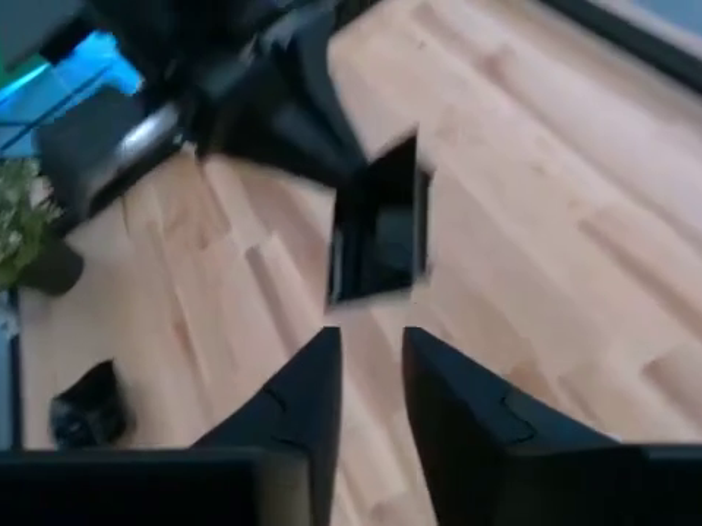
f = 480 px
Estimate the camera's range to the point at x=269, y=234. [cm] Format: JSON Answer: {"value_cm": 50.3}
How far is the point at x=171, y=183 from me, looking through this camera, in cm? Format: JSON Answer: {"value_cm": 60.2}
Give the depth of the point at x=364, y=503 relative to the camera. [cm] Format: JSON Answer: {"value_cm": 35.2}
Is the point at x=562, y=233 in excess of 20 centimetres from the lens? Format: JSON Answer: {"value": true}
